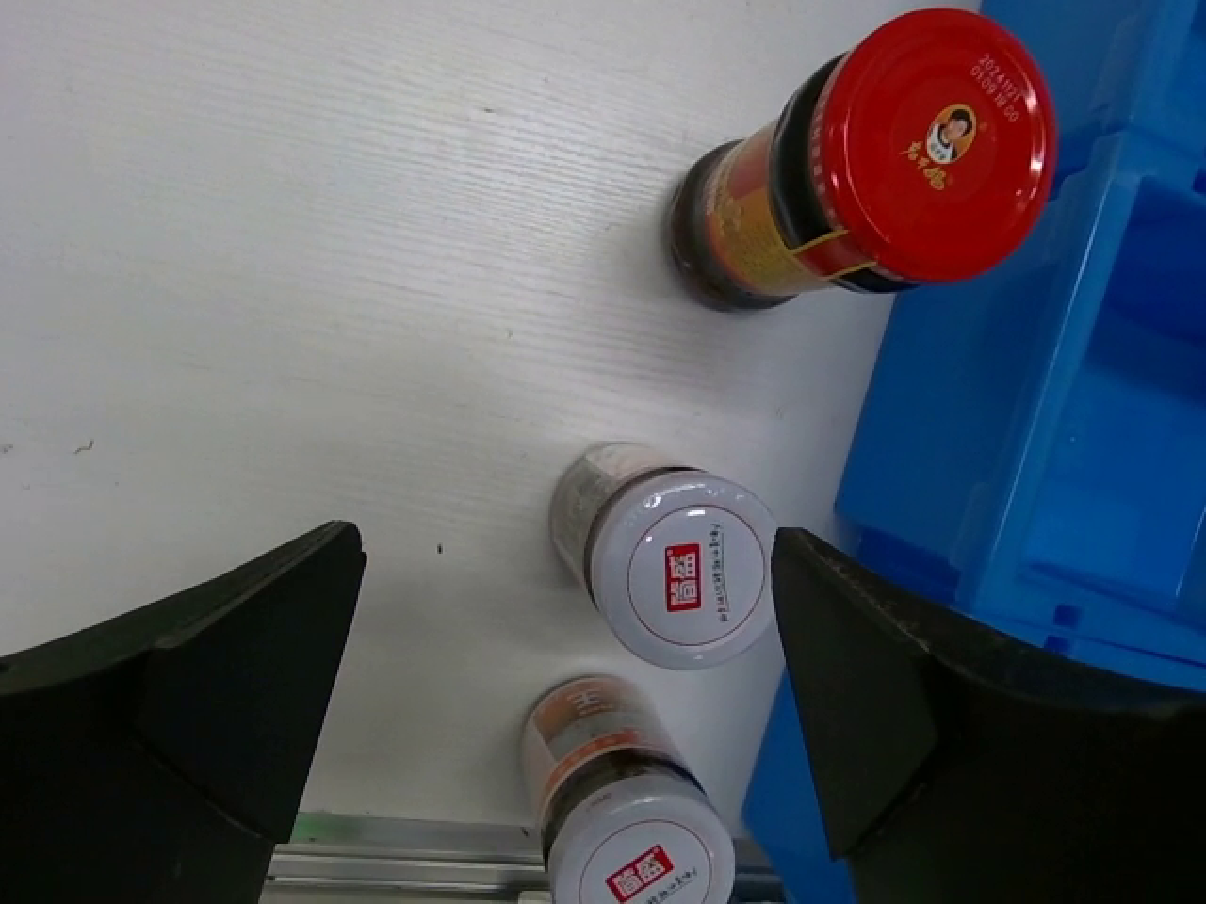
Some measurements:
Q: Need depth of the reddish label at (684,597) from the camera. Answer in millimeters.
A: 224
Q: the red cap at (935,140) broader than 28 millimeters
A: Yes.
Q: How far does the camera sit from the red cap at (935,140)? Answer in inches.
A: 7.1
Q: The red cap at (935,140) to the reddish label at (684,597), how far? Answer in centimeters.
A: 13.9
